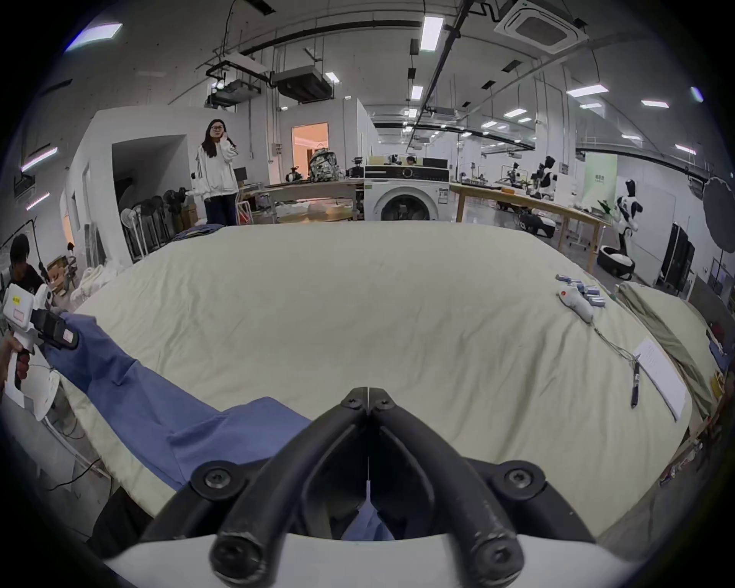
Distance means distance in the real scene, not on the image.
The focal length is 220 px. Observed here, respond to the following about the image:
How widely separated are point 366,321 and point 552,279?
1.834 ft

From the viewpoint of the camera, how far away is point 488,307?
384 millimetres

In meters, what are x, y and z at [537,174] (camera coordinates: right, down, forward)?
(3.406, -2.396, 3.038)

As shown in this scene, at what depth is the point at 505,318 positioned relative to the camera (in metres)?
0.352

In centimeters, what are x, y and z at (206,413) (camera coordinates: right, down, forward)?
(-20.9, 15.5, 20.3)

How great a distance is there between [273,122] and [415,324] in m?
7.010

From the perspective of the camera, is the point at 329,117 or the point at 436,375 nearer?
the point at 436,375

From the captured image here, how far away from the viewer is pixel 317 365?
0.935 feet

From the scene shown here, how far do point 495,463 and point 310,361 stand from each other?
0.265 meters

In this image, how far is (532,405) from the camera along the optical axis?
0.201m

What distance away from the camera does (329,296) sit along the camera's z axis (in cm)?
43.2

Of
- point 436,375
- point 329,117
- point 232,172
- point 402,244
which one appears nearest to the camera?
point 436,375

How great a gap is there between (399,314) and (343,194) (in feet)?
4.844

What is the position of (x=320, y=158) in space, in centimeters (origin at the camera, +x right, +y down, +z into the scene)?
(-37.4, -108.3, 149.7)

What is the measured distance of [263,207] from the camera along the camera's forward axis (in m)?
5.139

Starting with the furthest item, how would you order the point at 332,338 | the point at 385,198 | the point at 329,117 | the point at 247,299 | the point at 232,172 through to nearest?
the point at 329,117
the point at 232,172
the point at 385,198
the point at 247,299
the point at 332,338

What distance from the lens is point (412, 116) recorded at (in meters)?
6.188

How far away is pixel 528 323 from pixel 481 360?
15.7 cm

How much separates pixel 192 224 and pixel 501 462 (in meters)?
5.521

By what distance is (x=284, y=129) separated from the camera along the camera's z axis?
4927 mm

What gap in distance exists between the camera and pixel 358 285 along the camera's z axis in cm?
46.4

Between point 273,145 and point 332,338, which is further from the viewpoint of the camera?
point 273,145

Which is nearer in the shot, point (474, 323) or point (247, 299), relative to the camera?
point (474, 323)
